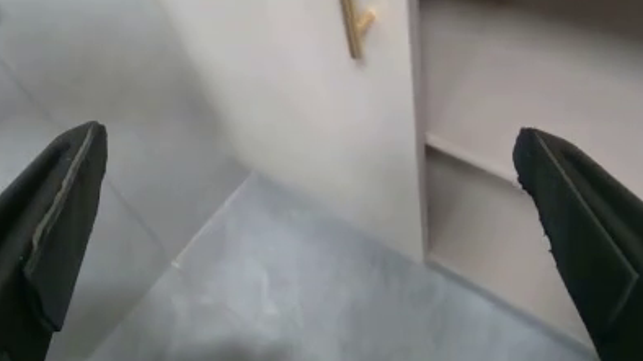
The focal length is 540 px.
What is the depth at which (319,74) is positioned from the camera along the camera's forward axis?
593 mm

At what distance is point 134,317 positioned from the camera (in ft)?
3.301

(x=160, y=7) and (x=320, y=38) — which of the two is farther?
(x=160, y=7)

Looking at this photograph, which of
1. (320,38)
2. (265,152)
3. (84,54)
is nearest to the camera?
(320,38)

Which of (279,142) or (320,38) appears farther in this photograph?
(279,142)

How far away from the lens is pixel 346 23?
45.0 cm

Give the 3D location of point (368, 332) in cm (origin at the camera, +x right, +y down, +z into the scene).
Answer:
(7.5, 24.9, 89.8)

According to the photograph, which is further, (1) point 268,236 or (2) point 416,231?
(1) point 268,236

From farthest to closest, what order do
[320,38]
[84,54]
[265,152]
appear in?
[265,152]
[84,54]
[320,38]

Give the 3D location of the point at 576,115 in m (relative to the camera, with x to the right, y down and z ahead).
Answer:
(0.267, -0.070, 0.577)

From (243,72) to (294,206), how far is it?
0.386 meters

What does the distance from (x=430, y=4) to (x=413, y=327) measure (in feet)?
1.657

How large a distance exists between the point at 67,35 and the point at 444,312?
0.703m

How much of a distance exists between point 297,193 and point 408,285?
278 mm

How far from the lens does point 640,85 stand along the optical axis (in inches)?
22.96

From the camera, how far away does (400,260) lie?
94.7 cm

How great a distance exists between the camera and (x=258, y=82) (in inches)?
27.95

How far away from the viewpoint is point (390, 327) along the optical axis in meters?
0.896

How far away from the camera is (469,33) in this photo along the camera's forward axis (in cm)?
65.9

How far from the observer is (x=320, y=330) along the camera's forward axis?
0.915 meters

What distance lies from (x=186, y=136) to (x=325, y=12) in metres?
0.493

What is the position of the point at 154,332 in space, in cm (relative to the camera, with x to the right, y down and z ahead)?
(-31.3, 28.3, 98.2)

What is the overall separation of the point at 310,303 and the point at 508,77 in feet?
1.700
